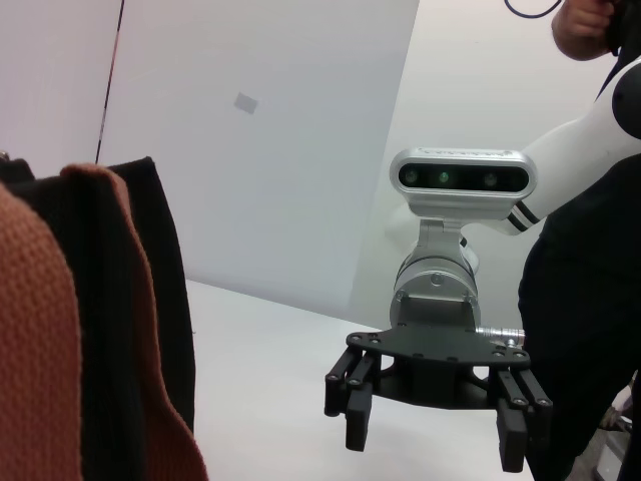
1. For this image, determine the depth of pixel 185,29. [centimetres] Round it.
85
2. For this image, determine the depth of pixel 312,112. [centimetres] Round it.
86
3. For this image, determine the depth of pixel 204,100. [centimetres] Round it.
86
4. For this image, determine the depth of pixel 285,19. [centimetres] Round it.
84
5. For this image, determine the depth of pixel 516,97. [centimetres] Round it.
164
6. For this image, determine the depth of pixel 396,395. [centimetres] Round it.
34
